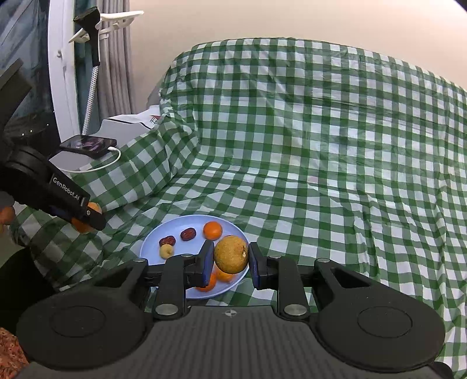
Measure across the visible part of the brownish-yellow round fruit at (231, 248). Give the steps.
True span: about 2.5 cm
Edges: (231, 235), (231, 274)
Span in pixels = 274 - 235 = 39 px
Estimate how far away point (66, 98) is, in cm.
80.9
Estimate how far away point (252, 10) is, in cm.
63.0
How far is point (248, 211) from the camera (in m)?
0.51
